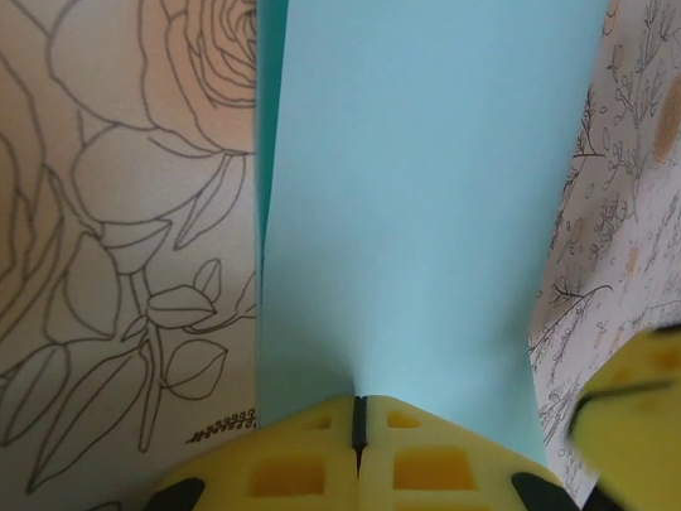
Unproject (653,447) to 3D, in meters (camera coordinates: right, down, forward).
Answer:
(0.067, 0.041, 0.105)

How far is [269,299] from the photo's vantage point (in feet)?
0.24

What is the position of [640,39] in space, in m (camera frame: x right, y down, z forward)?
(0.097, -0.070, 0.154)

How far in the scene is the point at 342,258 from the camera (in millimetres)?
81

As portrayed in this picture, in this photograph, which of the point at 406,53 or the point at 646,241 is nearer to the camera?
the point at 406,53

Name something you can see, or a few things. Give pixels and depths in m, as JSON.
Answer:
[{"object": "paper", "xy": [430, 164], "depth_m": 0.091}]

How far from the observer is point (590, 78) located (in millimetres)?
134

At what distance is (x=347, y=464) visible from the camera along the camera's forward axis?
0.219ft

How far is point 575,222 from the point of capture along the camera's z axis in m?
0.16

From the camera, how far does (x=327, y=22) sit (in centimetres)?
6.5

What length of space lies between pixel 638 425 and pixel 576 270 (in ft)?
0.25

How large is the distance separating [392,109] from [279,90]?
24 millimetres

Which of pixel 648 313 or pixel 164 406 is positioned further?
pixel 648 313

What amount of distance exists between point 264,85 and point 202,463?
0.05 m

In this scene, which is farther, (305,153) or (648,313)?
(648,313)

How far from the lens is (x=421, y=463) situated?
72mm

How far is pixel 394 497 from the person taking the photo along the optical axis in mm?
60

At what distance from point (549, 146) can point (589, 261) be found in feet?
0.24
